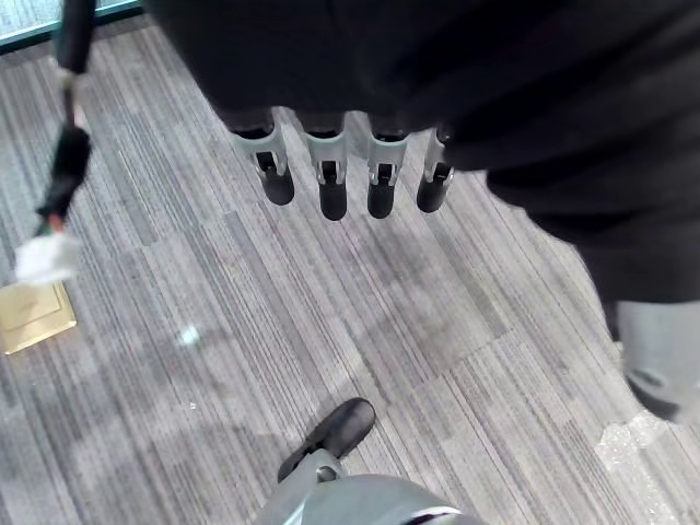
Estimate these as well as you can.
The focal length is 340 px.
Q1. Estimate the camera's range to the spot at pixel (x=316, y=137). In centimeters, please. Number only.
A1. 12.3

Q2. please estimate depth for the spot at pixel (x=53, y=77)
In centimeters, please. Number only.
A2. 67.4

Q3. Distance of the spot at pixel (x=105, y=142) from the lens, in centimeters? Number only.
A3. 65.1

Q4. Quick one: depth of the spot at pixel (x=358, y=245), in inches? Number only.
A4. 26.6

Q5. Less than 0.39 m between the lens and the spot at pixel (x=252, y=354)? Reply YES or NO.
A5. NO

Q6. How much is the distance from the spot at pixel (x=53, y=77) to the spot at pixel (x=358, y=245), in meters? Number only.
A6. 0.694

